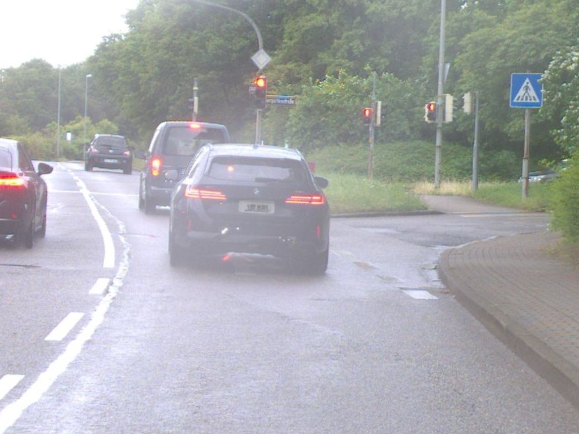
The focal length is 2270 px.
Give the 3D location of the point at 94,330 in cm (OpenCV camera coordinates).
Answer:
(-156, 90, 1825)

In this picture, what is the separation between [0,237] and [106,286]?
18.9 ft

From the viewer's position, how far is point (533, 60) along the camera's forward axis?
57311 millimetres

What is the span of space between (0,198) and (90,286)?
213 inches

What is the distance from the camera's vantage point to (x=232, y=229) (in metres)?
26.3

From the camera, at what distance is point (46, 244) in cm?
2941

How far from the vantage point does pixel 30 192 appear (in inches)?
1140

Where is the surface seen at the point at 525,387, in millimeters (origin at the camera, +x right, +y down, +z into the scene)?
(1520, 1092, 14604)

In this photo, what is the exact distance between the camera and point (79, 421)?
1258 centimetres

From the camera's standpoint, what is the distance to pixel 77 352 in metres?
16.4

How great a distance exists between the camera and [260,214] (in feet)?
86.2

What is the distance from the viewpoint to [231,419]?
12.6 metres

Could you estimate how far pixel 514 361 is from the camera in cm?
1618

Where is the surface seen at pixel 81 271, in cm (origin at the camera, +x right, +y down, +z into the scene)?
(-238, 62, 2621)
